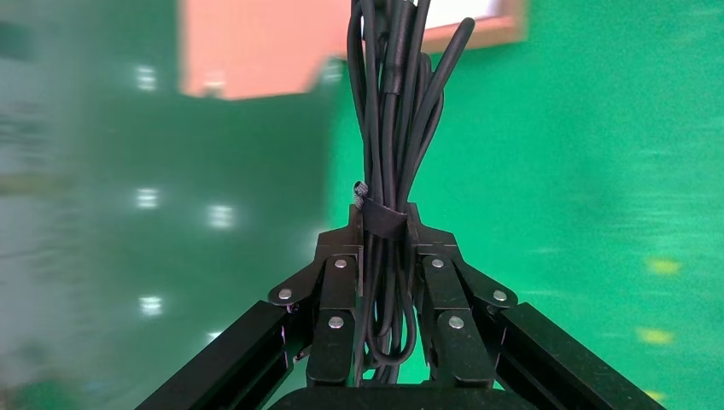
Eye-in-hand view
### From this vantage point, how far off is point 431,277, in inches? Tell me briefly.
The camera is separated from point 431,277 by 4in.

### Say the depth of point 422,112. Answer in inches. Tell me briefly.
Along the camera's viewing axis, point 422,112 is 6in out.

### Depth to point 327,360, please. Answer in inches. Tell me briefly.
The photo places point 327,360 at a depth of 3in.

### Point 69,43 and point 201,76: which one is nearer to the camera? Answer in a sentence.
Measured from the camera, the closer of point 69,43 and point 201,76 is point 201,76.

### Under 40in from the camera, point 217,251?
Yes.

